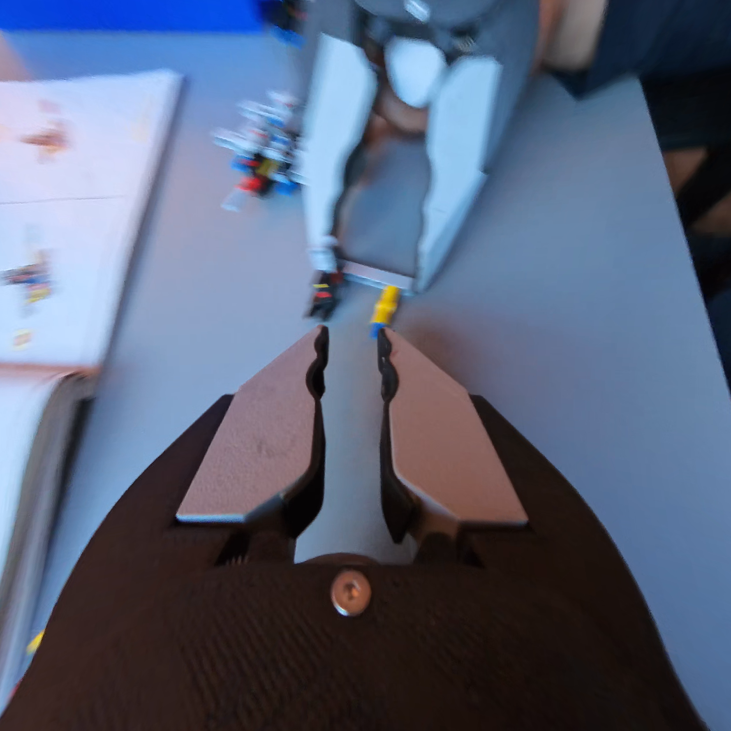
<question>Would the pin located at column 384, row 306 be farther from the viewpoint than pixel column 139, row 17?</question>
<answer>Nope.</answer>
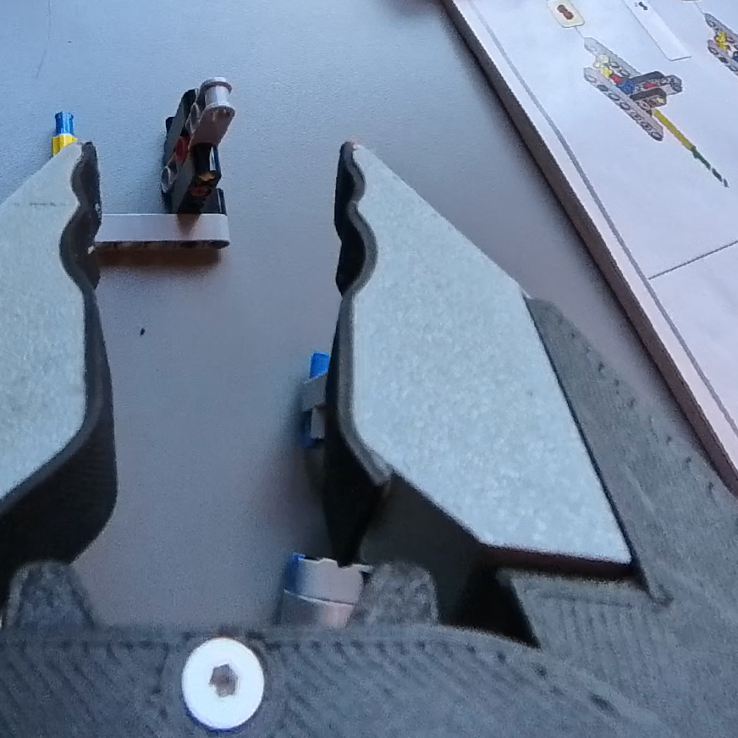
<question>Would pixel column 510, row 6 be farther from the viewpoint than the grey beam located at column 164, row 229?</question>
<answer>Yep.</answer>
